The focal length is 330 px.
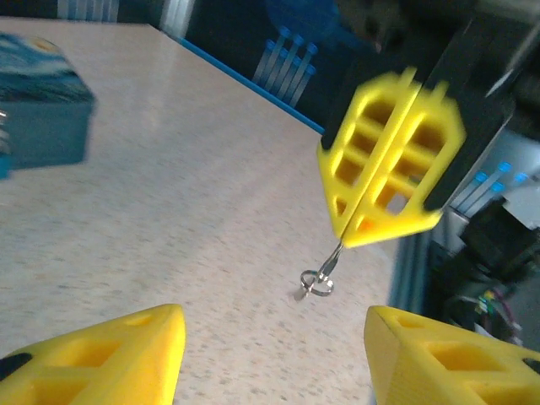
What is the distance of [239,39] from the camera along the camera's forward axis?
0.784 meters

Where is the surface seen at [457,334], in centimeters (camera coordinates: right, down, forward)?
(4.2, 3.0, 7.2)

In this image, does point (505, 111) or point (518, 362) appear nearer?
point (518, 362)

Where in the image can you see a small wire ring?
(316, 286)

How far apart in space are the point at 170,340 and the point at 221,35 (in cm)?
84.9

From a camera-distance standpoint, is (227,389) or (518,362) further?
(227,389)

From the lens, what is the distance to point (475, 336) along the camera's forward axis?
0.236ft

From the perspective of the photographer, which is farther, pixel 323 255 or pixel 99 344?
pixel 323 255

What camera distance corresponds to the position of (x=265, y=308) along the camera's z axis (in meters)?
0.312

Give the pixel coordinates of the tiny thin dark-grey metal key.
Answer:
[331,264]

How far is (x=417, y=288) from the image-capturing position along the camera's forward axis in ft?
1.443

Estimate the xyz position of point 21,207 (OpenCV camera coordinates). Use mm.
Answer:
(-215, 4, 281)

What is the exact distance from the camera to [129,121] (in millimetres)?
448

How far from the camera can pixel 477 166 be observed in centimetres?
10.2

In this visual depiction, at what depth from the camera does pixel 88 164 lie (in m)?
0.353

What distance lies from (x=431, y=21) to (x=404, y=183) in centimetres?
5.2

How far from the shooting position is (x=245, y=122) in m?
0.600

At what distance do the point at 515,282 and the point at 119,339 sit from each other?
17.69 inches

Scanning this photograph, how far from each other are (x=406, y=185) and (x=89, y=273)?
253 millimetres
